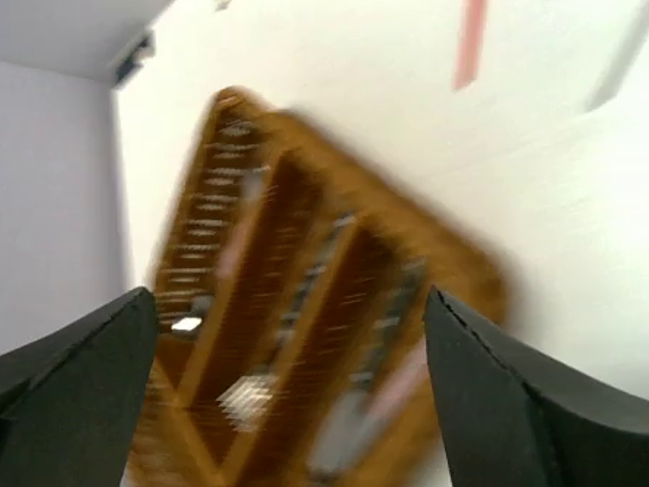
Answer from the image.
Checking point (288, 158) against point (522, 465), the farther from the camera turns out to be point (288, 158).
From the camera's viewpoint, the closer of point (321, 330) and point (63, 127) is point (321, 330).
A string stretched from point (321, 330) to point (212, 391) would measure 16.9 cm.
A straight line from point (241, 149) to point (63, 127) would be 37.2 cm long.
From the camera's viewpoint, the farther of point (410, 426) and point (212, 391) is point (212, 391).
From where the picture was taken, point (241, 149) is about 49.1 cm away.
